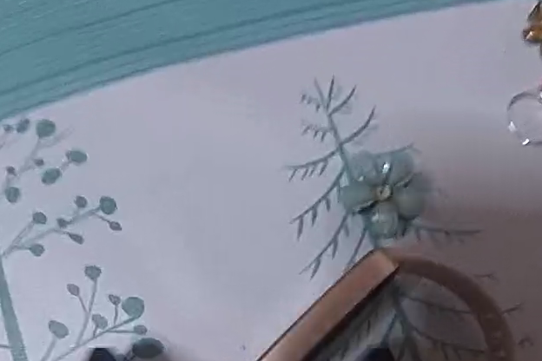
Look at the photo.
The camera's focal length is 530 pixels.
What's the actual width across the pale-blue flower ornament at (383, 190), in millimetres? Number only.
24

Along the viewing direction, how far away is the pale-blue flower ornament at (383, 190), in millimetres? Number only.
141

